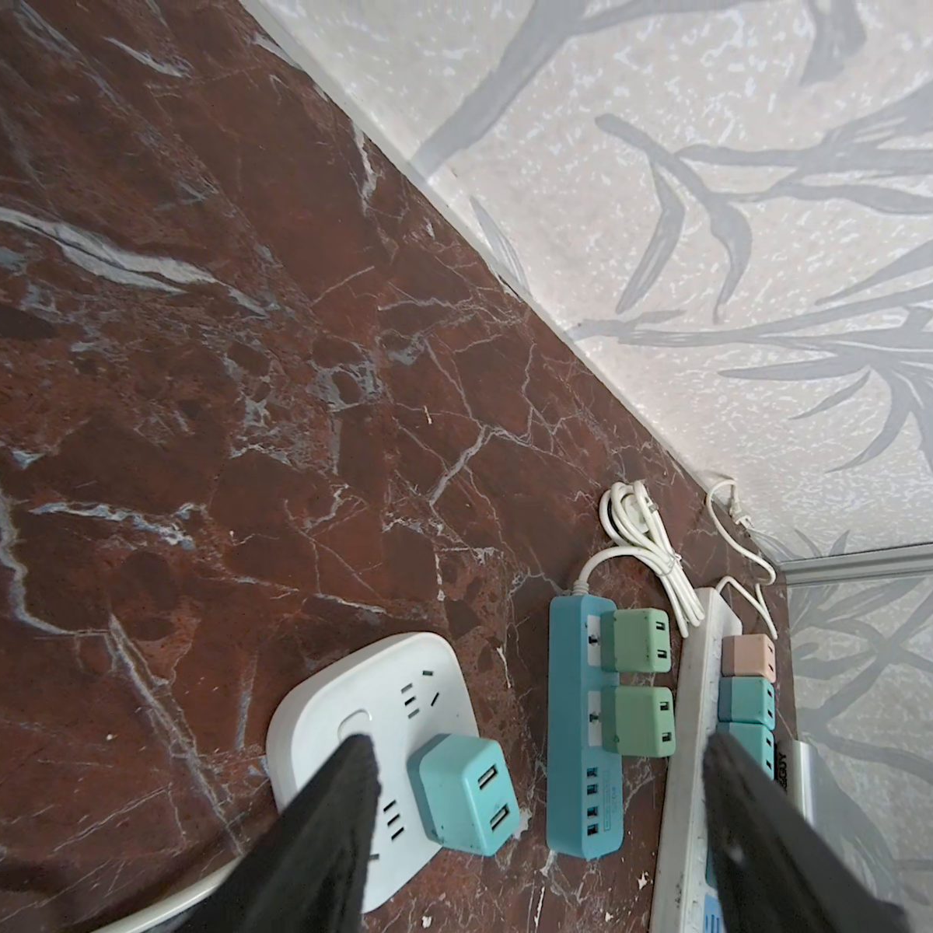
[request] For my lab report, what is the width of the teal cube plug at pixel (458, 766)? Measure in inches. Reply in plain English.
[reply] I'd say 1.8 inches.
[request] Give an estimate of the distance between the teal cube plug at pixel (458, 766) and the white power strip at pixel (396, 694). Measure in inches. Reply in plain English.
[reply] I'd say 1.9 inches.
[request] Depth reading at the teal cube plug at pixel (458, 766)? Measure in inches. Reply in plain English.
[reply] 9.5 inches, roughly.
